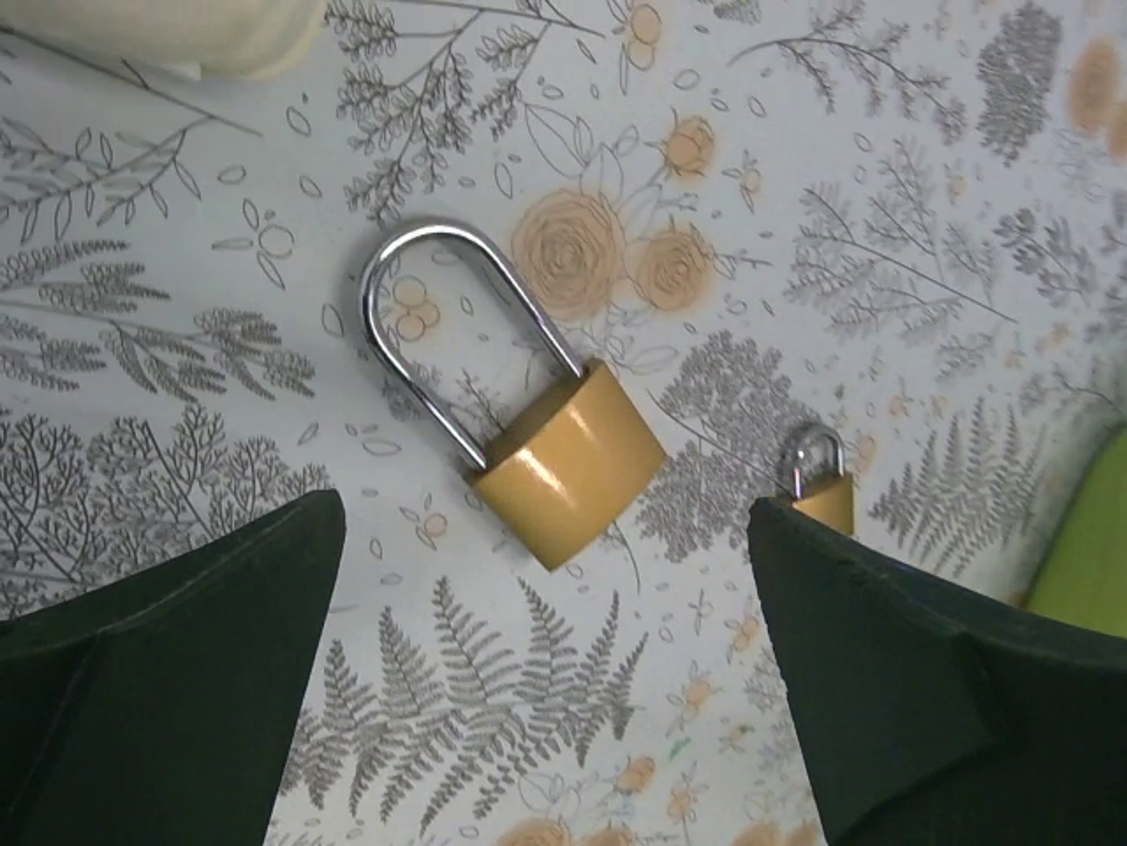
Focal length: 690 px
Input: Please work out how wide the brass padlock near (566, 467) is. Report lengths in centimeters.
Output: 4.6cm
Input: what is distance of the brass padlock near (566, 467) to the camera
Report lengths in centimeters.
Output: 21.1cm
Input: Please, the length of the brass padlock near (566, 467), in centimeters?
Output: 10.9cm
